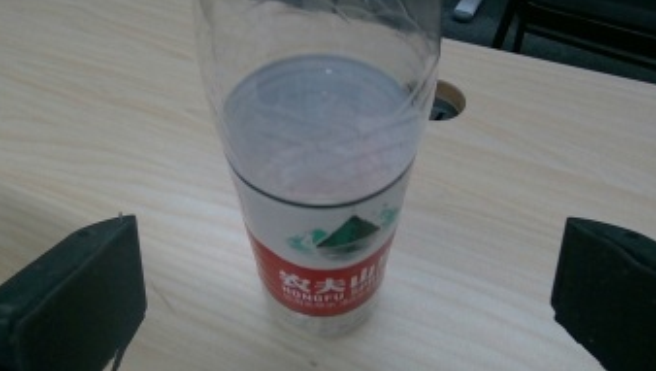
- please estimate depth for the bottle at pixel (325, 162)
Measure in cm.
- 10.7 centimeters.
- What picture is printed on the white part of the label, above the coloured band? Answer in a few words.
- a green mountain
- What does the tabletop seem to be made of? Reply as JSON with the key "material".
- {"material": "wood or wood laminate"}
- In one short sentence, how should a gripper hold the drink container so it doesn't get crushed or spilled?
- Grip it gently around the sides and keep it upright.
